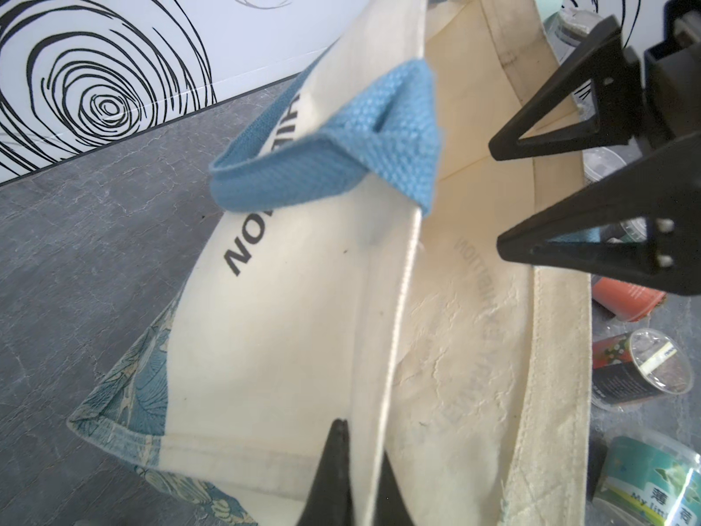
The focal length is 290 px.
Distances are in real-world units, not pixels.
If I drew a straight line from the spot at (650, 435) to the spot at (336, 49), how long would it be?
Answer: 35.0 cm.
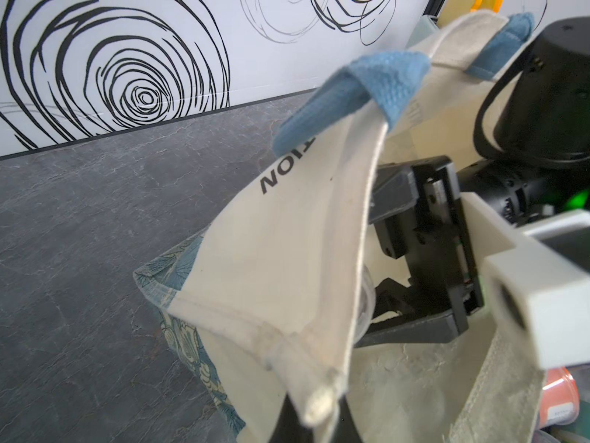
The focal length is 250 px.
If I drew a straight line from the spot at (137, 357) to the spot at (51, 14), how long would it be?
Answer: 37.8 cm.
